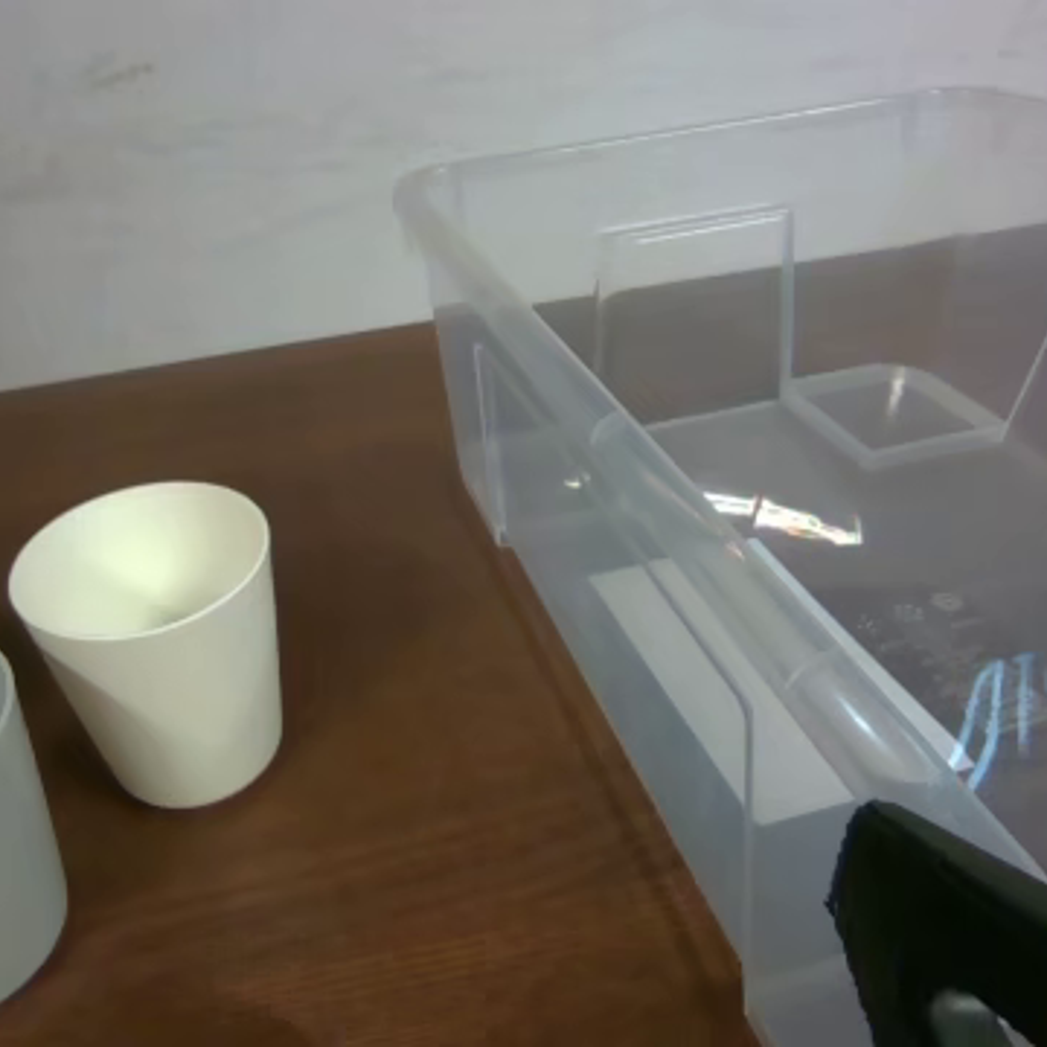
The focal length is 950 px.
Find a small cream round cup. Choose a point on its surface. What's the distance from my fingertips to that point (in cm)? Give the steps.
Where the fingertips would meet: at (387, 860), depth ≈ 9.5 cm
Small cream round cup: at (143, 597), depth ≈ 32.1 cm
Ahead = object depth - fingertip depth = 32.1 - 9.5 = 22.6 cm
Right of the fingertips ≈ -8.5 cm
Down from the fingertips ≈ -0.9 cm
Total distance = √(ahead² + right² + down²) = √(22.6² + (-8.5)² + (-0.9)²) = 24.2 cm
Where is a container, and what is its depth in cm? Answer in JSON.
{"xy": [879, 347], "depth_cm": 48.1}
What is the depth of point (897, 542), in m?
0.38
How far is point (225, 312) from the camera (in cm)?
59.1
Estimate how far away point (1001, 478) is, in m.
0.41
